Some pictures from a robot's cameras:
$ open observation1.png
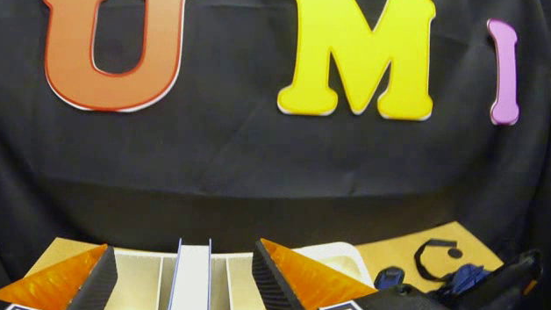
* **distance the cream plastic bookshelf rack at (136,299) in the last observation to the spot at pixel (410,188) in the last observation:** 584 millimeters
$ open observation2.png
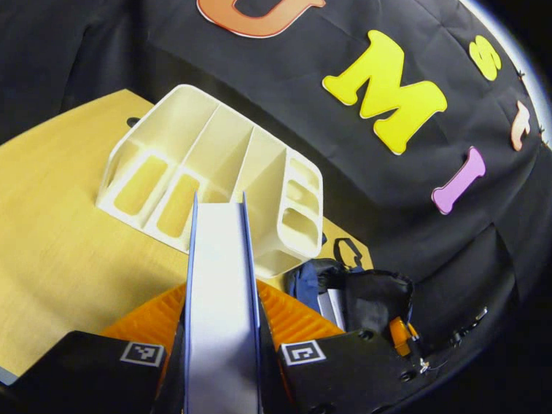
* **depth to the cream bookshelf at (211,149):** 439 millimeters
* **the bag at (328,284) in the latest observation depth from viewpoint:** 492 millimeters
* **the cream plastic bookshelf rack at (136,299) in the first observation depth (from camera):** 298 millimeters
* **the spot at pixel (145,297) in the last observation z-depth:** 252 millimeters
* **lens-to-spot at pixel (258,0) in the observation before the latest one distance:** 410 millimeters
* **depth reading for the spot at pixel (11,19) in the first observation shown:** 288 millimeters
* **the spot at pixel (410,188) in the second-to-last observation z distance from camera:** 589 millimeters
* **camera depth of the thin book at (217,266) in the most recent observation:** 123 millimeters
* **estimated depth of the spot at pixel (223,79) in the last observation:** 519 millimeters
